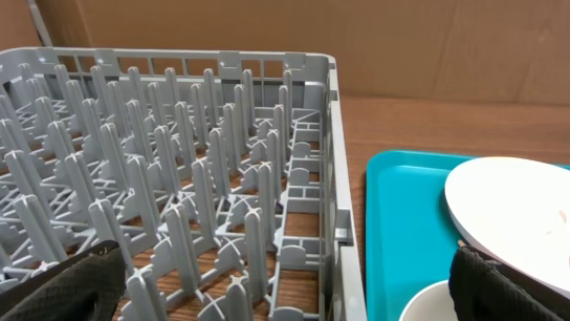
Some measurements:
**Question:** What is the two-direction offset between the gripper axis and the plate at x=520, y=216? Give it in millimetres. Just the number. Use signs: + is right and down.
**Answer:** (231, 145)

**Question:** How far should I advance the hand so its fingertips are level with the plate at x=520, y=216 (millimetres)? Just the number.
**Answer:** 198

